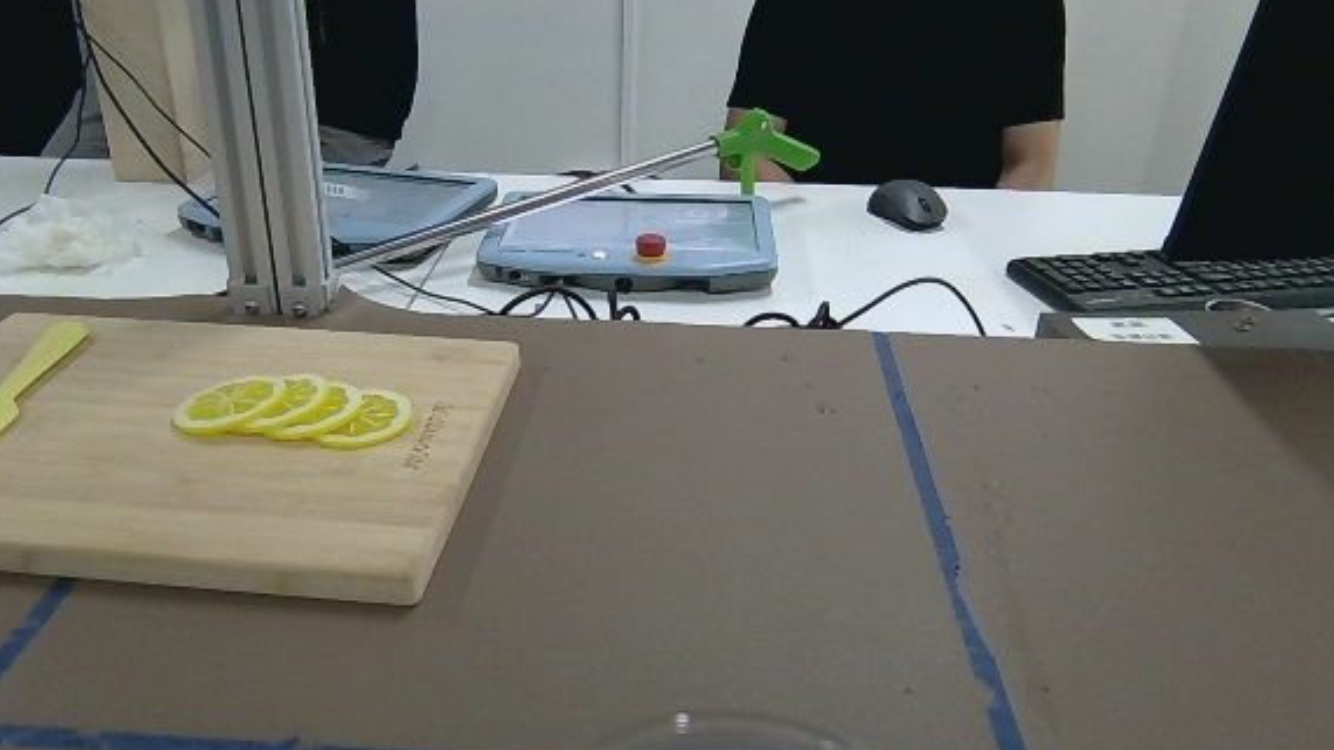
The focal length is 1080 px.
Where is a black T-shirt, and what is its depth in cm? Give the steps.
Position in the image: (895, 75)
Opposite edges: (740, 47), (1063, 56)
Apparent size = √((1063 - 740)² + (56 - 47)²) = 323 px
Physical size ≈ 46.7 cm
Distance from the camera = focal length · physical size / apparent size = 1080 · 46.7 / 323 = 156.1 cm
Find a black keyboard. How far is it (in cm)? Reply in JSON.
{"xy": [1099, 281], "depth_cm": 105.0}
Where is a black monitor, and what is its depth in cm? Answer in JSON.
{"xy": [1276, 192], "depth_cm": 74.5}
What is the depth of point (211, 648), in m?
0.443
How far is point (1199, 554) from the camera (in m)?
0.514
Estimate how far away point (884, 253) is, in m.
1.159
